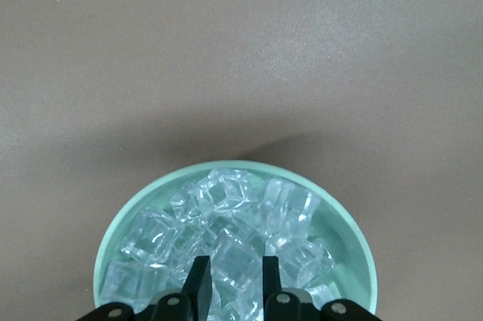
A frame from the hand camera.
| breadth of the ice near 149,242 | 0.9 in |
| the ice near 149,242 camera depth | 6.5 in |
